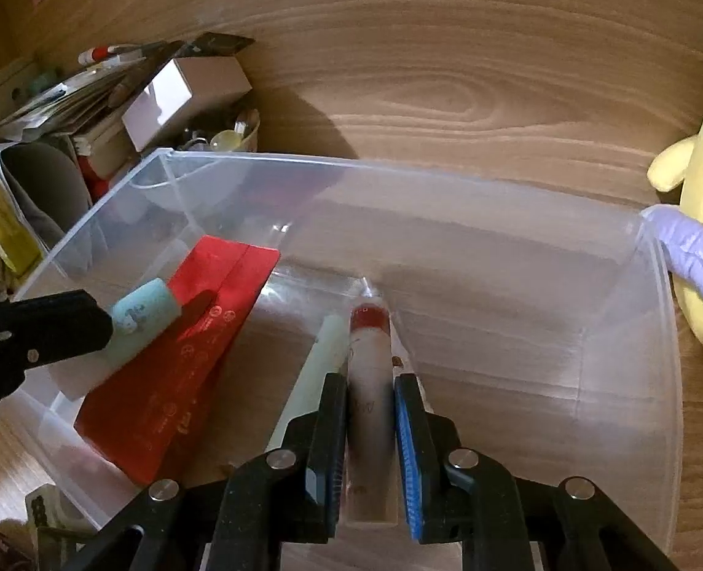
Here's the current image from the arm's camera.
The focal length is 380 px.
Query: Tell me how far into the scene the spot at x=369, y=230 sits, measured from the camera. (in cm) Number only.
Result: 18
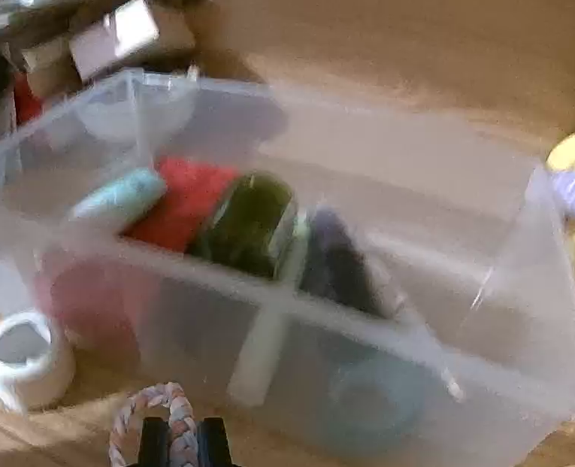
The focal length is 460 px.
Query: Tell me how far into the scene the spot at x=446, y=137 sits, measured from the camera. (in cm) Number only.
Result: 24
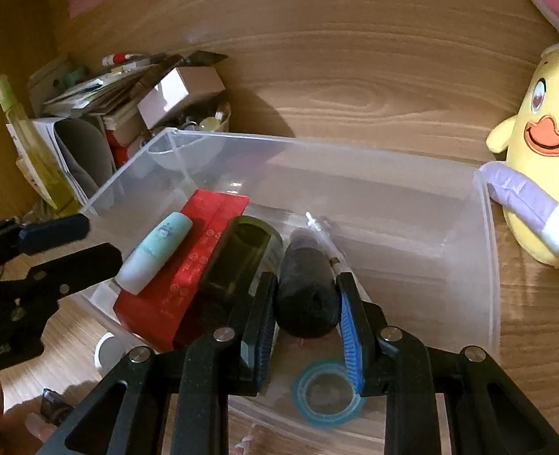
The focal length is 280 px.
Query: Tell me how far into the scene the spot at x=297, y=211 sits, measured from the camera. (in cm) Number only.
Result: 23
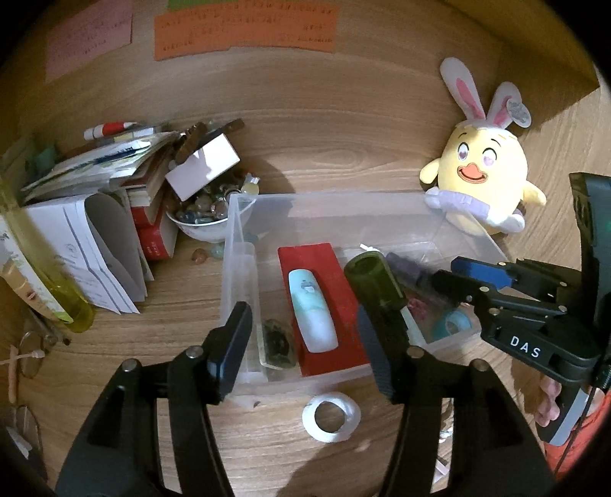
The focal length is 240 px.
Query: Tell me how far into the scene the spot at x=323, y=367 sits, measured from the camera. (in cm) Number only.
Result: 14
